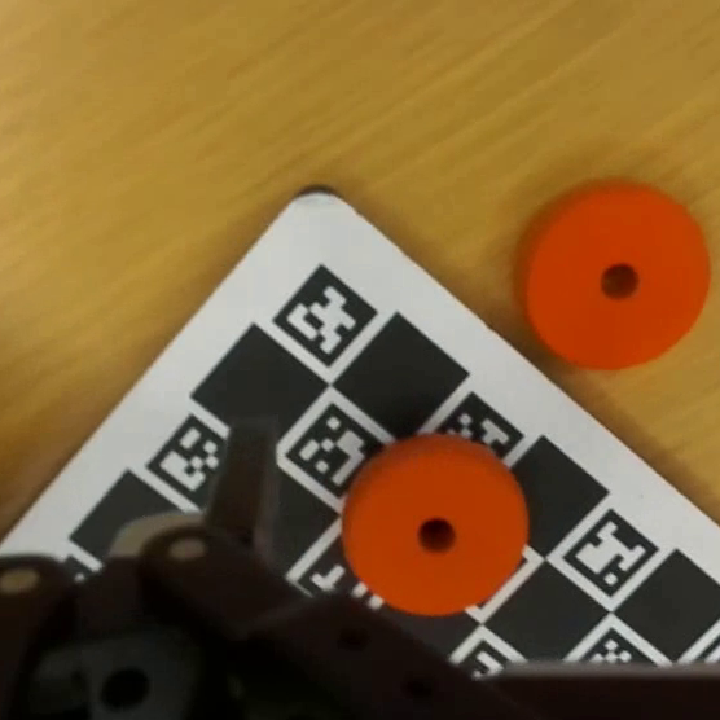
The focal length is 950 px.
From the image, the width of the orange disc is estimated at four centimetres.
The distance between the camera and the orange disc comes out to nineteen centimetres.
